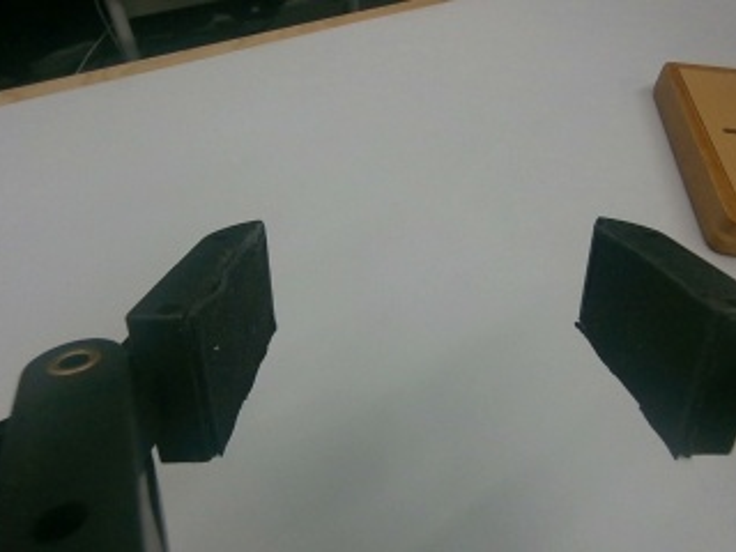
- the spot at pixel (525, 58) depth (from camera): 16.3in
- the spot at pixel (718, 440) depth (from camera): 3.0in
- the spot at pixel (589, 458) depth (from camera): 6.8in
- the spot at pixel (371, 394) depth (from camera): 7.6in
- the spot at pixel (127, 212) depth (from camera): 10.6in
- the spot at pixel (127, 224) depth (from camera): 10.4in
